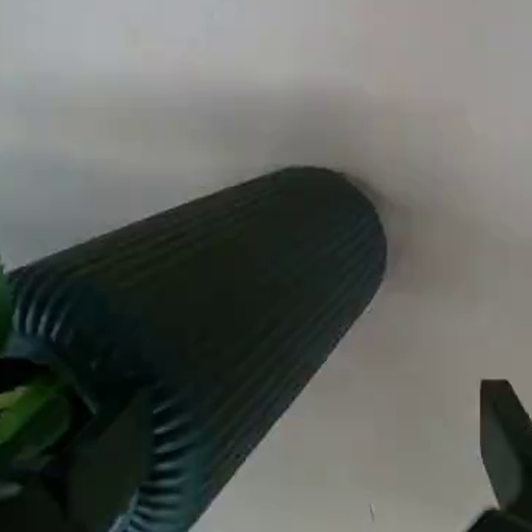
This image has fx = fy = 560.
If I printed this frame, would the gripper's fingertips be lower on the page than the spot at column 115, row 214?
yes

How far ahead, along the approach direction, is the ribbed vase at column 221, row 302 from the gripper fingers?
2.1 centimetres

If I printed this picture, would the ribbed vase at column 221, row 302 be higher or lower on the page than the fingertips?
higher

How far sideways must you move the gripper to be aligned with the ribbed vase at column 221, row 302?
left: 3.2 centimetres

